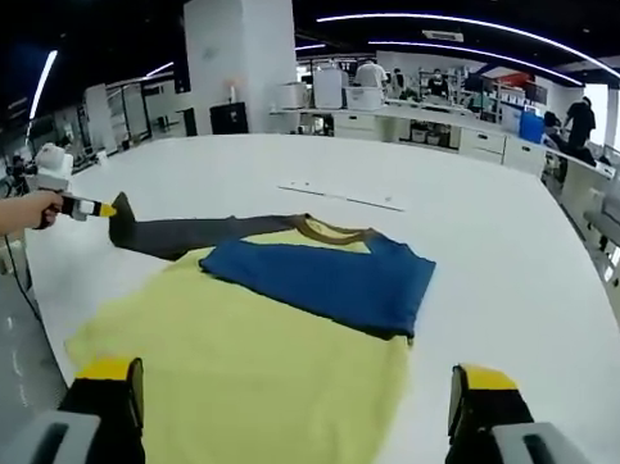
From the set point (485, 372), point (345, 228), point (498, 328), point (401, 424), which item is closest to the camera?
point (485, 372)

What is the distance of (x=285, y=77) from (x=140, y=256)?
3.243 m

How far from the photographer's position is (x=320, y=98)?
239.5 cm

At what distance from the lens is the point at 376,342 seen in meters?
0.254

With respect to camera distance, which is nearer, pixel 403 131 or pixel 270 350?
pixel 270 350

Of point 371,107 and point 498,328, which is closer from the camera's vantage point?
point 498,328

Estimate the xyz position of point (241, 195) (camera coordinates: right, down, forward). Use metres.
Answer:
(-0.156, -0.085, 0.609)

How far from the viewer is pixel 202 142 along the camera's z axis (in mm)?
1294

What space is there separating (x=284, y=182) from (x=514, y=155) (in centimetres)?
214.9

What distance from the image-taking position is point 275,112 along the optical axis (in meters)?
2.680

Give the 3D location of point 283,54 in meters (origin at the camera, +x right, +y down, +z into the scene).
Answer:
(-0.296, -2.211, 2.830)

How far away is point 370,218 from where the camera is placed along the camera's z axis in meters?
0.489

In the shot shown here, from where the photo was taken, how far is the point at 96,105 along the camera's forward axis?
4.021 m

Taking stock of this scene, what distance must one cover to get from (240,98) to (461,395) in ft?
10.134

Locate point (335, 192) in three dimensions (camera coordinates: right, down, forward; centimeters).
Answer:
(5.7, -8.6, 59.5)

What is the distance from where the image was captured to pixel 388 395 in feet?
0.656

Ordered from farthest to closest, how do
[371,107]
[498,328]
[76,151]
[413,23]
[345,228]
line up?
[413,23] > [76,151] > [371,107] > [345,228] > [498,328]

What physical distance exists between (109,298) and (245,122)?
2.711 metres

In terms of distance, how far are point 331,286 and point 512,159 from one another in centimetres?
232.1

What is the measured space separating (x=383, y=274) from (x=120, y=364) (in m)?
0.312

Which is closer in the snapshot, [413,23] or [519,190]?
[519,190]

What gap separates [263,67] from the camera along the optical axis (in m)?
2.641

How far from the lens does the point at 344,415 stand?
0.614 feet
